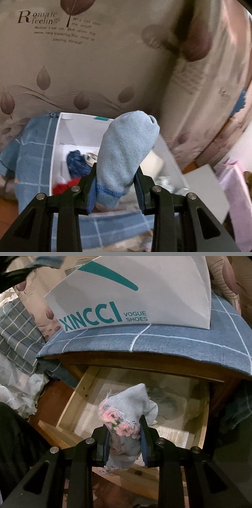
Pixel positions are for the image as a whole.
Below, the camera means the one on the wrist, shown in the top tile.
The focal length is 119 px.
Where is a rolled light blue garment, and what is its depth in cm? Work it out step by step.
Location: (126, 153)
Endpoints: (99, 149), (136, 170)
Apparent size = sqrt((136 - 99)^2 + (170 - 149)^2) = 43 px
Real size: about 3.8 cm
Distance = focal length * real size / apparent size = 119 * 3.8 / 43 = 10.5 cm
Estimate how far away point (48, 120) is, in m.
0.369
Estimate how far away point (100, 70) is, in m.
0.320
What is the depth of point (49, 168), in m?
0.262
